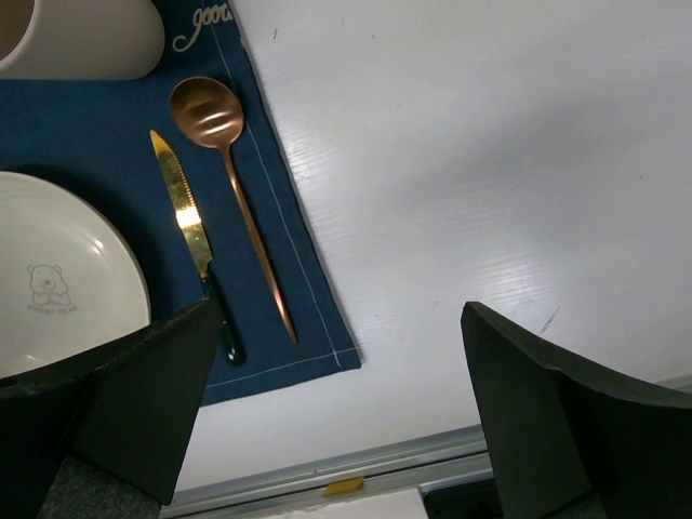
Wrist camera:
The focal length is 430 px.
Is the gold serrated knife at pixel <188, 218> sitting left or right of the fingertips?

Left

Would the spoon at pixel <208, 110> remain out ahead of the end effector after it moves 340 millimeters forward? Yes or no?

No

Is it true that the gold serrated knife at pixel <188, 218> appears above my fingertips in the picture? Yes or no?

Yes

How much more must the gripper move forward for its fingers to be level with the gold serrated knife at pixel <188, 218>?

150 millimeters

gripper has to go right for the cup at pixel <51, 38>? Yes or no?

No

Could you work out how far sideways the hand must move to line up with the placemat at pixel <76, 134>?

Left 205 millimeters

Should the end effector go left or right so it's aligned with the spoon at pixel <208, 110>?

Left

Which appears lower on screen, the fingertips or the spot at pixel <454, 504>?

The spot at pixel <454, 504>

